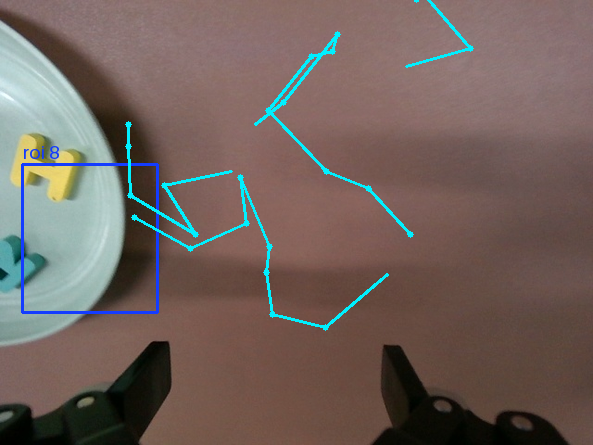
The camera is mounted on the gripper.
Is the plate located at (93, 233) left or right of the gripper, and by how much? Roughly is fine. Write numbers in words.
One hundred eighteen millimetres left.
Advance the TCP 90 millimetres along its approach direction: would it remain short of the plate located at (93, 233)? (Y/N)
N.
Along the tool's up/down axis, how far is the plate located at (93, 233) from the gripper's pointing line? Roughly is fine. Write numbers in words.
Fifty-three millimetres up.
